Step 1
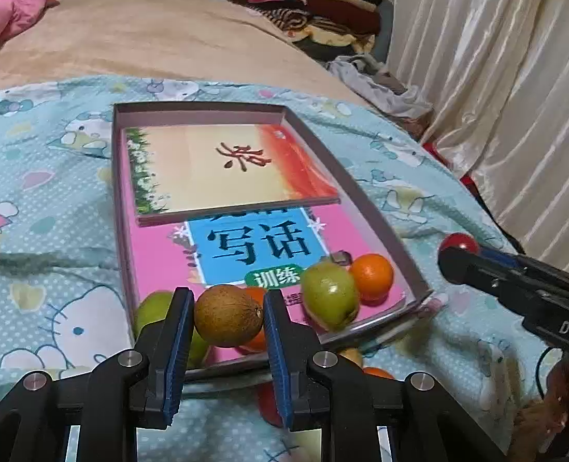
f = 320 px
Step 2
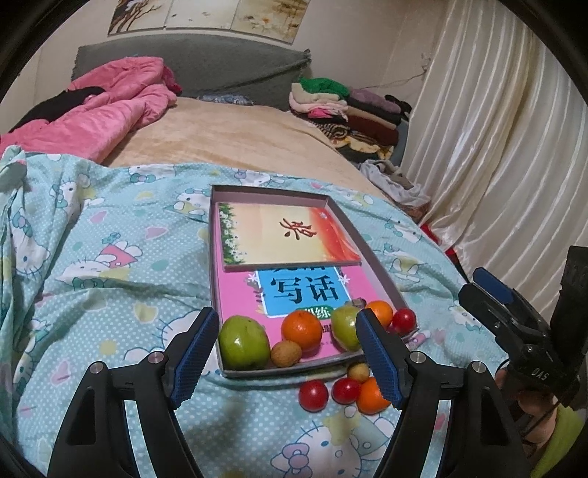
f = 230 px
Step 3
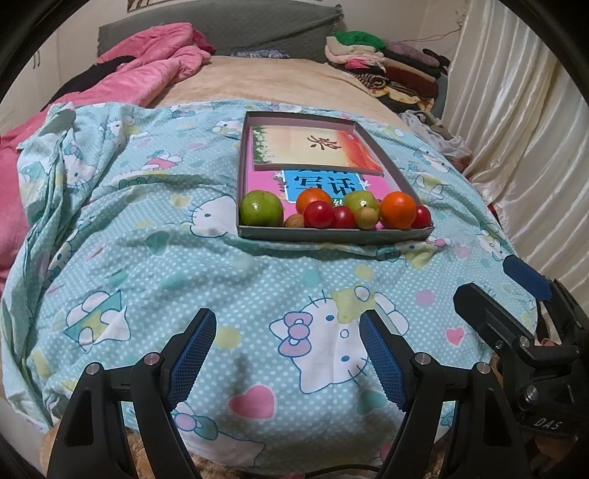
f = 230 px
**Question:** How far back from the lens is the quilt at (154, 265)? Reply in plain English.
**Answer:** Maybe 189 mm.

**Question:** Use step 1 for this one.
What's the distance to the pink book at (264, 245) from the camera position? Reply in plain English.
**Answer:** 267 mm or so.

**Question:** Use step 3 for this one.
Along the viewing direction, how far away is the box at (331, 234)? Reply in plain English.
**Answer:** The depth is 211 mm.

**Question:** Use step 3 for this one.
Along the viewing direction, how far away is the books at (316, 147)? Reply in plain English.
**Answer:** Somewhere near 337 mm.

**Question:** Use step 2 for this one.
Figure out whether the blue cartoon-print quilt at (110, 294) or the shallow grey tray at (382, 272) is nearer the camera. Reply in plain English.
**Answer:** It's the blue cartoon-print quilt.

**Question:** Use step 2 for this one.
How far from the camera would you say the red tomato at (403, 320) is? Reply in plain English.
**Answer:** It's roughly 227 mm from the lens.

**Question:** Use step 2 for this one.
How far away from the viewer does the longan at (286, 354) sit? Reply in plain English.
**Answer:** 175 mm, roughly.

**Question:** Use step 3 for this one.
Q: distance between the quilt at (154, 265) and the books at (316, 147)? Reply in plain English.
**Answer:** 290 mm

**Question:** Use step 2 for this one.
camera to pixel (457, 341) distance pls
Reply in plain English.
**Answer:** Roughly 279 mm from the viewpoint.

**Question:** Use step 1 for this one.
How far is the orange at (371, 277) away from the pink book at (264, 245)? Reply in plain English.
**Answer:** Approximately 92 mm.

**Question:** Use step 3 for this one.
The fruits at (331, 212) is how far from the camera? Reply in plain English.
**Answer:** 203 mm from the camera.

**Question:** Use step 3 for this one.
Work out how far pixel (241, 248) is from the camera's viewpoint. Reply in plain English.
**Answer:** Pixel (241, 248) sits about 208 mm away.

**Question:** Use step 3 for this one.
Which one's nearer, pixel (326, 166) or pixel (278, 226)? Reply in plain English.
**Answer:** I'd say pixel (278, 226).

